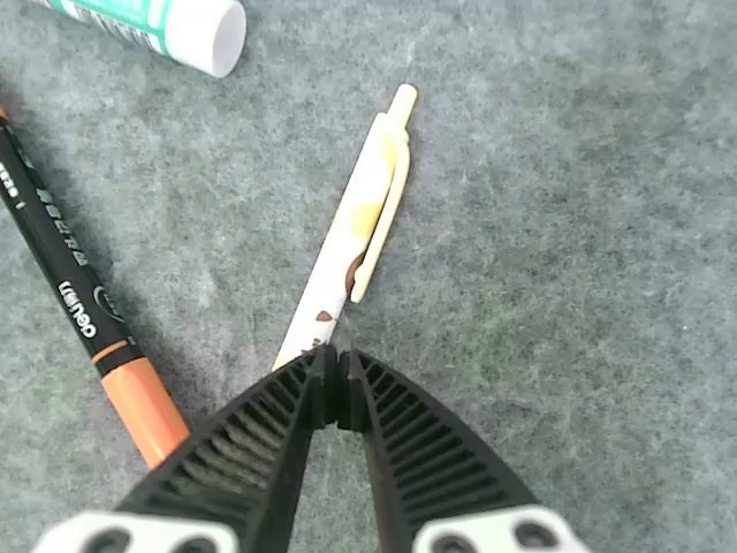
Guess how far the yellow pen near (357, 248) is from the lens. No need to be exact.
14 centimeters
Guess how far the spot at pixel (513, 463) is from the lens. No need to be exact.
14 centimeters
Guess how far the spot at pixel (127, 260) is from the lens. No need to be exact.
15 centimeters
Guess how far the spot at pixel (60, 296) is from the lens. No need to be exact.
13 centimeters
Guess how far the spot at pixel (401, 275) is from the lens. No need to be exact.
14 centimeters
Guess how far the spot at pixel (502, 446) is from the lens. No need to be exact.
14 centimeters
